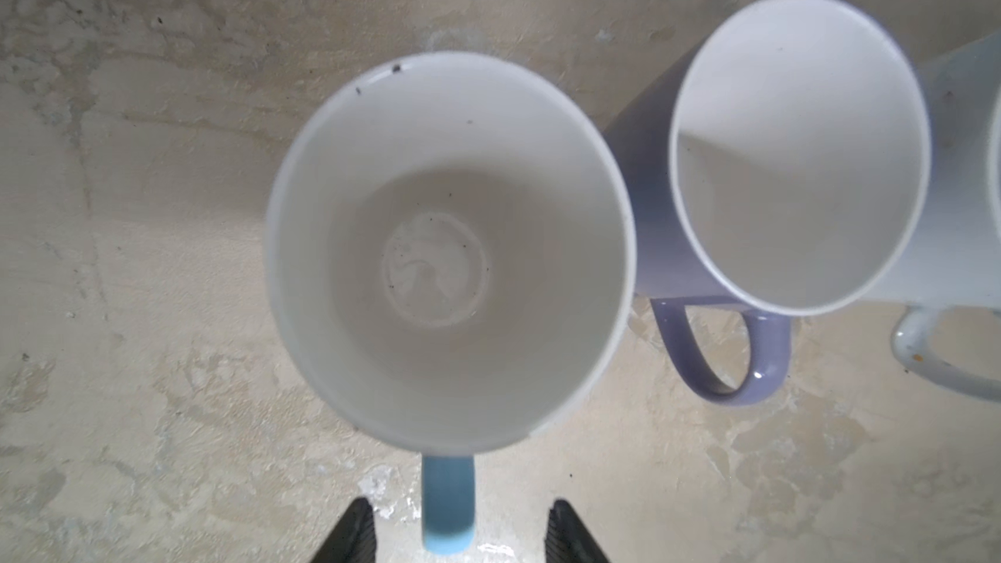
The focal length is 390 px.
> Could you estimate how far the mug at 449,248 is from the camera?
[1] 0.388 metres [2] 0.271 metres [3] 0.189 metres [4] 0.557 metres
[3] 0.189 metres
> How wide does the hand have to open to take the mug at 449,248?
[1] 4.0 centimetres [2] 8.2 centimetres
[2] 8.2 centimetres
